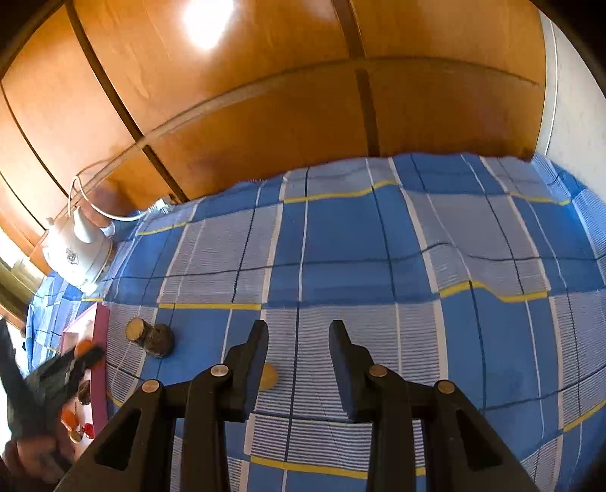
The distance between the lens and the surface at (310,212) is 11.5 in.
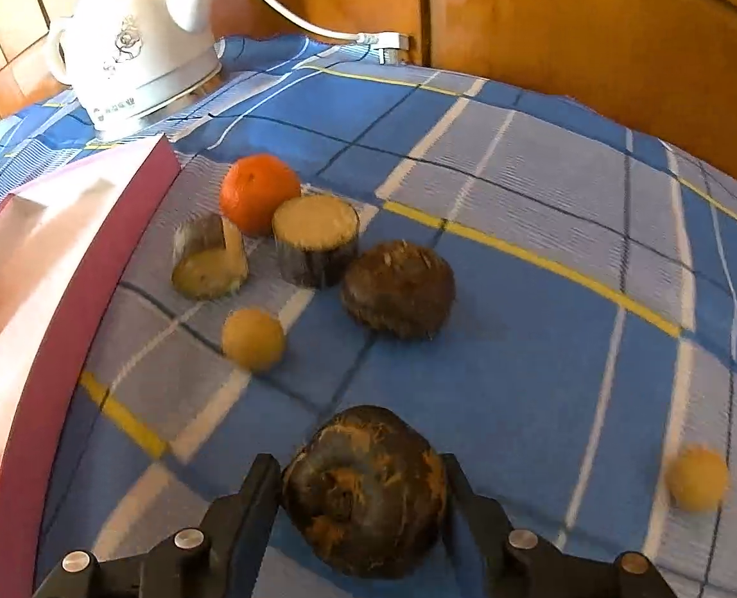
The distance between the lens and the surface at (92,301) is 6.1 in.
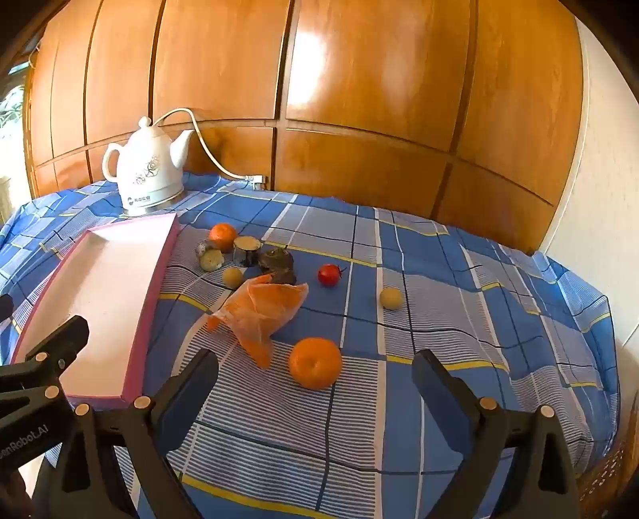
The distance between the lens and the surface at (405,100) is 14.8 in.
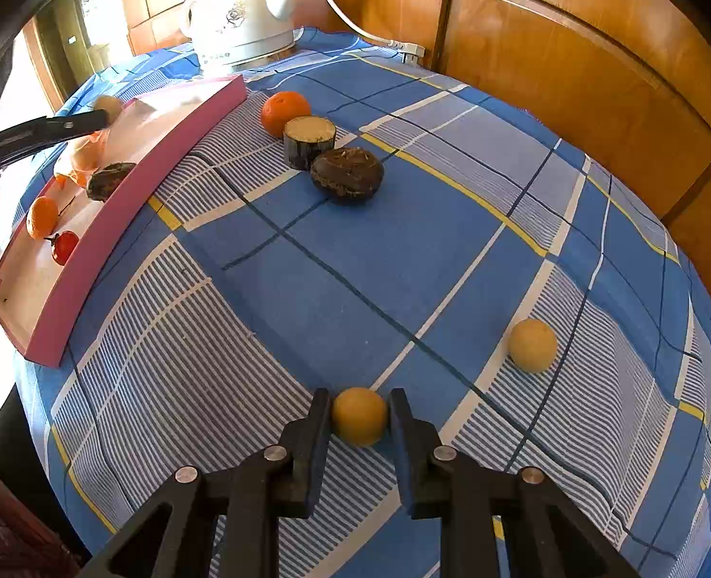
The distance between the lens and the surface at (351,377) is 5.0 in.
